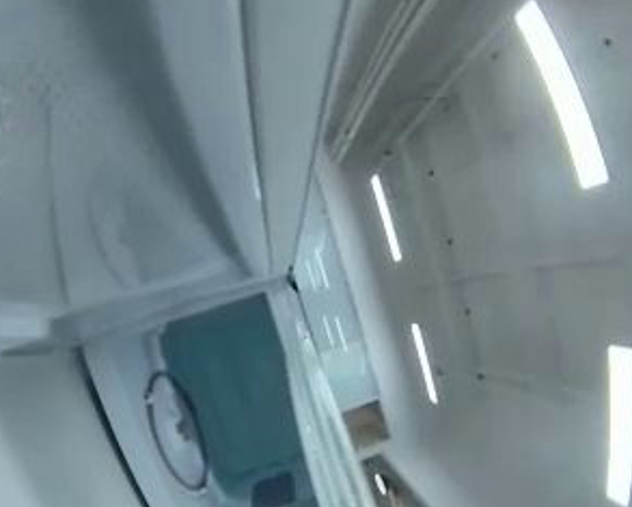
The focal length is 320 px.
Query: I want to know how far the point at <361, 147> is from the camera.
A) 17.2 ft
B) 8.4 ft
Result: A
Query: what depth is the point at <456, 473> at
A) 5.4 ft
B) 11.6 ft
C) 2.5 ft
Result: B
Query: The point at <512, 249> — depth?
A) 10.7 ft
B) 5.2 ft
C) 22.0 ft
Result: A
